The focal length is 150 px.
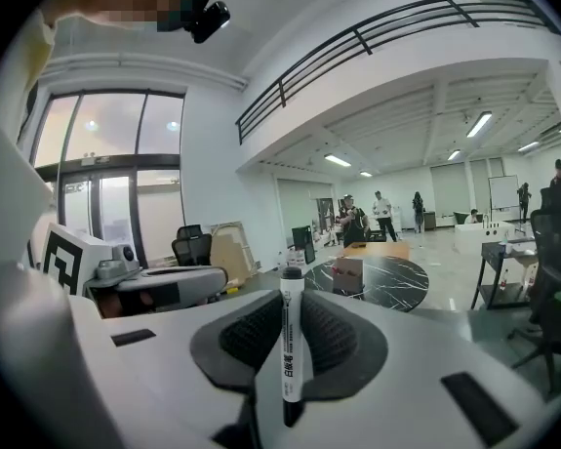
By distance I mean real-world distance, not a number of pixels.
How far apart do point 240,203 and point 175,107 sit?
5.329 metres

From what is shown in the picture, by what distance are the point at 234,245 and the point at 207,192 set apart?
230.5 cm

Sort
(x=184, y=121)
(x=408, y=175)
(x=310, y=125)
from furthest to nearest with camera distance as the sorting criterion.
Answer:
(x=408, y=175)
(x=184, y=121)
(x=310, y=125)

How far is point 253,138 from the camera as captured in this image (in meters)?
4.737

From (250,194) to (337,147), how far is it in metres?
4.439

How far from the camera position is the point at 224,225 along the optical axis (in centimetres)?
562.4

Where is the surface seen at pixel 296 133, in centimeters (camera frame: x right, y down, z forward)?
(40.9, -252.0, 361.9)

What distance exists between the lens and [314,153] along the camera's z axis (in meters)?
6.349

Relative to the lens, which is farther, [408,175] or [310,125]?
[408,175]

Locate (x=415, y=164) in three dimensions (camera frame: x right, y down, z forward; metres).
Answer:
(9.784, -4.248, 7.768)

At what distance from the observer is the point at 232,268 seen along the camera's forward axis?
17.787 feet

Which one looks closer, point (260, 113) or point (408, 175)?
point (260, 113)

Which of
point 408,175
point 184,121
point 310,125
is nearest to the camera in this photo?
point 310,125

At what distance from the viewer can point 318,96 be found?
2693mm

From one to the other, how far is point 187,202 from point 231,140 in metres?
3.348

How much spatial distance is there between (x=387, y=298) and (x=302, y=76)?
219.21 inches

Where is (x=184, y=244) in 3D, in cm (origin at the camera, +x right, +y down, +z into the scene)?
(-209.3, 45.9, 295.0)

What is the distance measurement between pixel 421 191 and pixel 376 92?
1037.9 centimetres

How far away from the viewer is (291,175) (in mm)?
8224

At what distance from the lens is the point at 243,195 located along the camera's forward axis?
631.3 cm

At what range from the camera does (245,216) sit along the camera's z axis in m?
6.355

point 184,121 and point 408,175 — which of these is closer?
point 184,121

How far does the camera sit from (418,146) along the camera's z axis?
5.341 m
